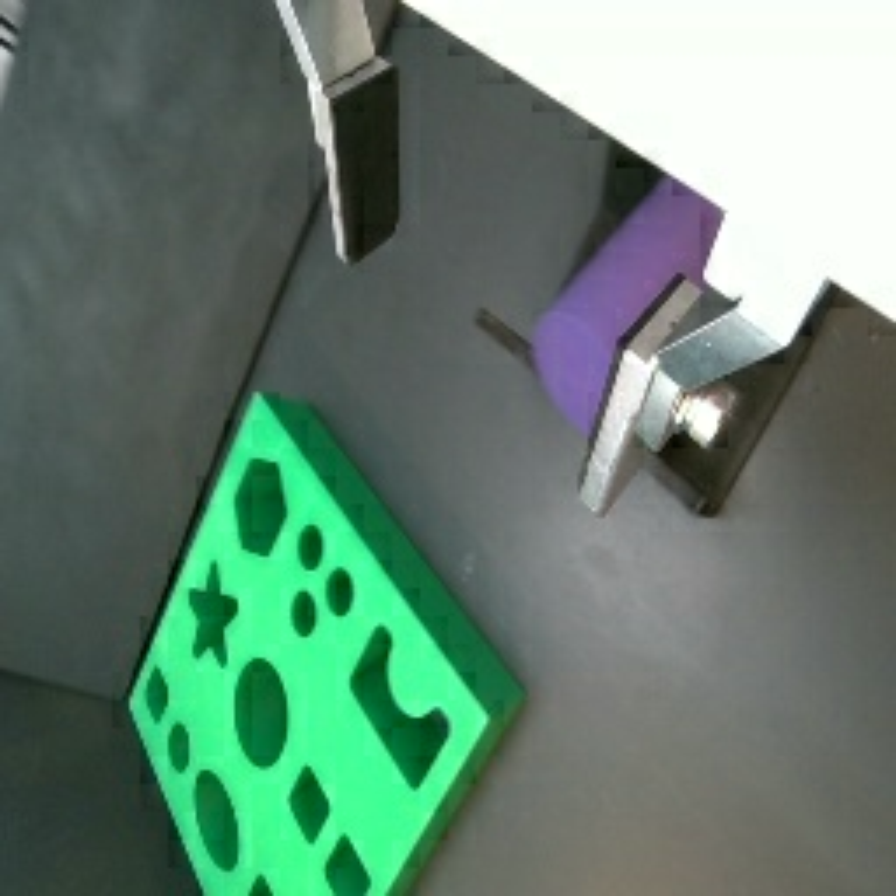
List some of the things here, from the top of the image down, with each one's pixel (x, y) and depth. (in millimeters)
- purple cylinder: [670, 232]; 223 mm
- green shape sorting board: [313, 708]; 336 mm

